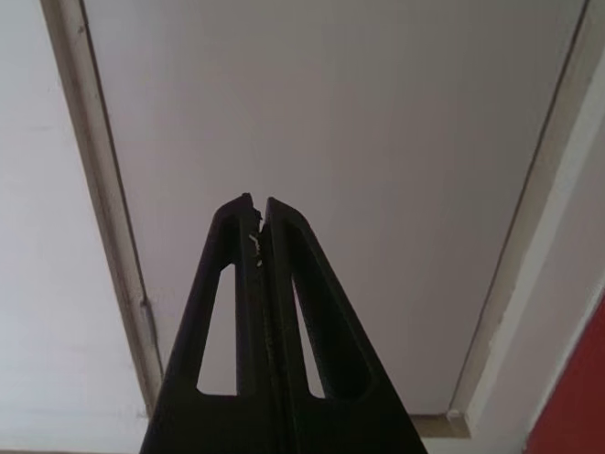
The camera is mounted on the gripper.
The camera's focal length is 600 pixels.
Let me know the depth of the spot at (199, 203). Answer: 777 millimeters from the camera.
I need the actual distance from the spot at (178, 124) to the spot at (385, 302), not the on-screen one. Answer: My estimate is 412 millimeters.
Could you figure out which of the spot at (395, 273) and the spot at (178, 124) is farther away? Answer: The spot at (395, 273).
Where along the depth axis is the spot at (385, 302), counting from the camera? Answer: It's about 908 millimeters away.
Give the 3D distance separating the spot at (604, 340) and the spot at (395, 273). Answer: approx 275 millimeters
